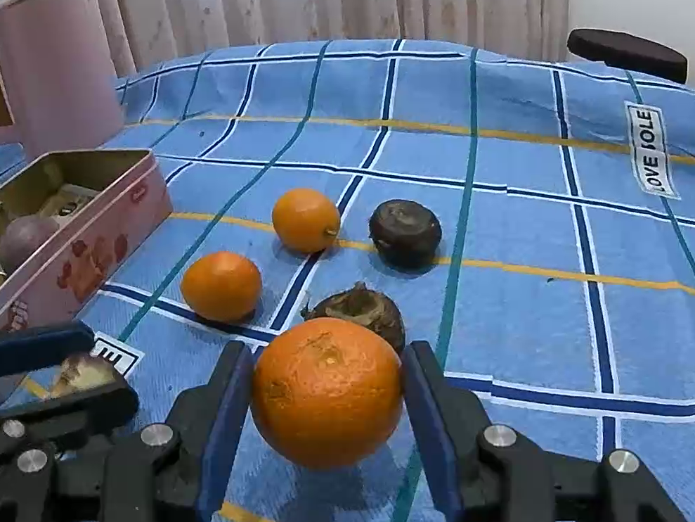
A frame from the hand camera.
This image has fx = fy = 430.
(1) If a banner gradually covered the image from the bottom up, which of the pink jug or the dark brown fruit located at column 403, row 227 would be hidden first?
Solution: the dark brown fruit
(2) If the robot finishes with the dark brown fruit located at column 403, row 227 and moves on to the pink jug, is its sideways motion in the image to the left or right?
Solution: left
(3) Sorting by position in the frame with the highest in the image listed first, which of the dark brown fruit located at column 403, row 227 or the pink jug comes first?
Solution: the pink jug
(4) Does the pink jug fail to be nearer the lens than the dark brown fruit located at column 403, row 227?
Solution: yes
(5) With pixel columns counted from the left edge, is the centre column minus the pink jug's column negative or positive?
Solution: positive
(6) Using a camera frame where z increases straight out from the lens, is the z value of the dark brown fruit located at column 403, row 227 smaller than that of the pink jug?
Solution: yes
